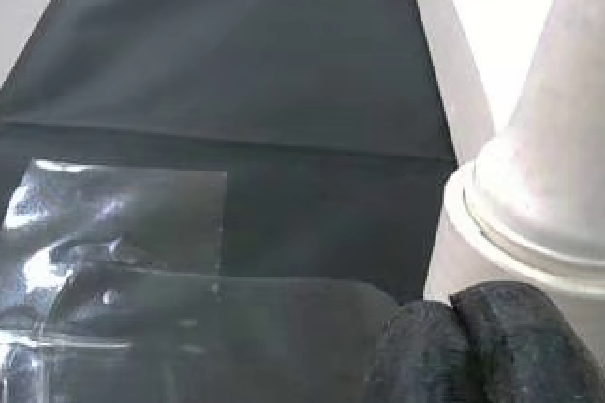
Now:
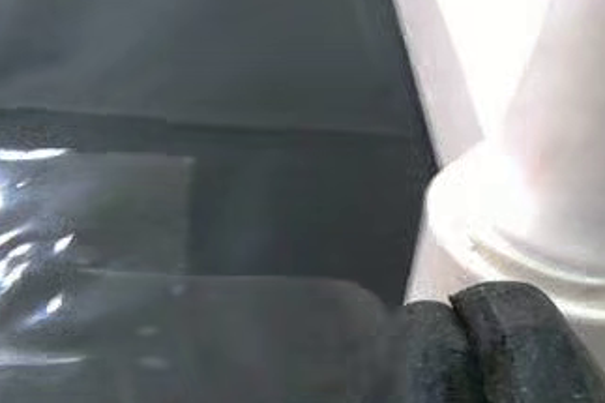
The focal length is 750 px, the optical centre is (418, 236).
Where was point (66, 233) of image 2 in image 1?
[116, 236]
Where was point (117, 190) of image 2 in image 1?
[161, 199]
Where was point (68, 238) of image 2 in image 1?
[117, 241]
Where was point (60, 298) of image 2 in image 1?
[111, 293]
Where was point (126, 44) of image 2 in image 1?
[169, 69]
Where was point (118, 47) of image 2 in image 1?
[162, 73]
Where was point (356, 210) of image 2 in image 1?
[378, 221]
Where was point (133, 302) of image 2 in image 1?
[176, 297]
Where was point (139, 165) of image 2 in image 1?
[181, 178]
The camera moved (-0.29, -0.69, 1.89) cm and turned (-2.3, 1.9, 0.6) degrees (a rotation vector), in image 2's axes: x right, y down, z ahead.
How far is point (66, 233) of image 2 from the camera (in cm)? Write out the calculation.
Match in image 1: (116, 236)
Lens distortion: small
With the camera's turn undone = (116, 236) rotated by (2.3, -1.9, -0.6) degrees = (86, 209)
Shift in y = 209 - 233 = -24 px
Pixels from centre = 209 - 236 = -27 px
Depth = (focal length * move down - pixels from centre * move ahead) / shift = (750 * (-0.69) - (-27) * 1.89) / (-24) = (-517.5 - (-51.03)) / (-24) = -466.47 / (-24) = 19.4 cm
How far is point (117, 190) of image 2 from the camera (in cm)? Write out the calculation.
Match in image 1: (161, 199)
Lens distortion: small
With the camera's turn undone = (161, 199) rotated by (2.3, -1.9, -0.6) degrees = (132, 171)
Shift in y = 171 - 190 = -19 px
Pixels from centre = 171 - 236 = -65 px
Depth = (focal length * move down - pixels from centre * move ahead) / shift = (750 * (-0.69) - (-65) * 1.89) / (-19) = (-517.5 - (-122.85)) / (-19) = -394.65 / (-19) = 20.8 cm
